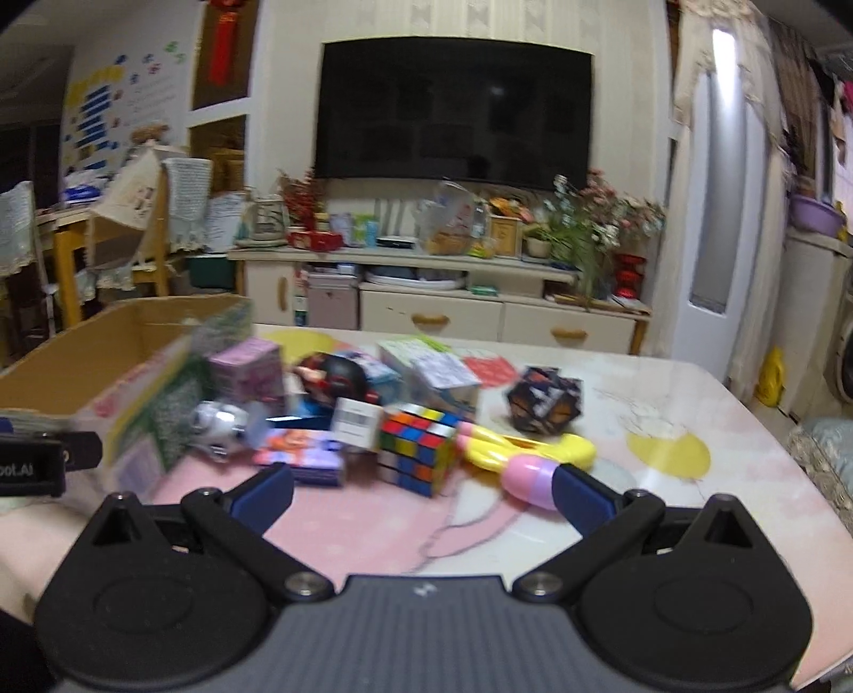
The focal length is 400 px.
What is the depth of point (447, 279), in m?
1.48
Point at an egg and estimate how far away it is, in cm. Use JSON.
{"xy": [525, 480], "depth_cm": 29.5}
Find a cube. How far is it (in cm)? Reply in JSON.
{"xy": [419, 448], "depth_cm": 29.7}
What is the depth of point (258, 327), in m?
0.66
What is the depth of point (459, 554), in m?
0.26
